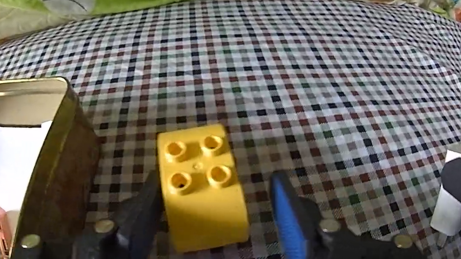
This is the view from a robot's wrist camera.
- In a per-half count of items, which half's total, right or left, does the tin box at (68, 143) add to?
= left
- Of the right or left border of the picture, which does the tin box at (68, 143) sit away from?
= right
